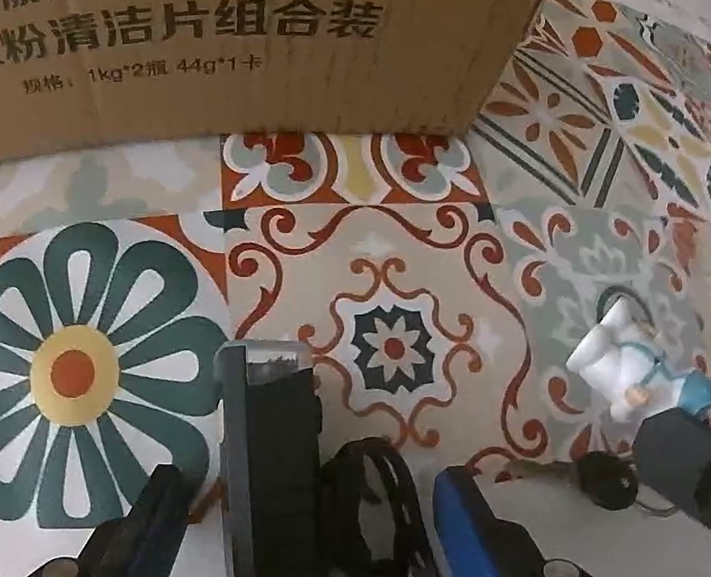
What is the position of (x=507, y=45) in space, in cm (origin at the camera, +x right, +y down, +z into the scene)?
(4.8, -7.6, 13.7)

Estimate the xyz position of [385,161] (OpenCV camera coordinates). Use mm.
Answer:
(11, -45, 174)

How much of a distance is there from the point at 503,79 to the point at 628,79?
10.0cm

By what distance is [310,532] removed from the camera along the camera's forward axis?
9.6 cm

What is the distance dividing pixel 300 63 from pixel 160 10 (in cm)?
4.4

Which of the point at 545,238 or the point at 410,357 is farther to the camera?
the point at 545,238

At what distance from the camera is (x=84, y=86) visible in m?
0.127

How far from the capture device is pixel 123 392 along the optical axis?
0.405 ft

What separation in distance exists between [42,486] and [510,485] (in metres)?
0.132

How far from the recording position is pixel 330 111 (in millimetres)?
161

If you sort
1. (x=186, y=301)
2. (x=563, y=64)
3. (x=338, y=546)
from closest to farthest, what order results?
1. (x=338, y=546)
2. (x=186, y=301)
3. (x=563, y=64)

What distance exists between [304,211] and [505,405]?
8.6 cm

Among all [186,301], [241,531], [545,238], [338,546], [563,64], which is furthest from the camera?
[563,64]

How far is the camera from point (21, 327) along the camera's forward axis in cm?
12.4

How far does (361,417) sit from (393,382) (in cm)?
1.4

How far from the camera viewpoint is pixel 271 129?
0.166m

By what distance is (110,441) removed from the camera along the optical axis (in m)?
0.117

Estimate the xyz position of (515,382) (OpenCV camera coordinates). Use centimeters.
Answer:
(5.0, 2.8, 14.7)

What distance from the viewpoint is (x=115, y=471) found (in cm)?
11.4

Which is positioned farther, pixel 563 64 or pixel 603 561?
pixel 563 64

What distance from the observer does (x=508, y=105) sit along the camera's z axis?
202mm

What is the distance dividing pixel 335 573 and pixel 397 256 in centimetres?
9.5
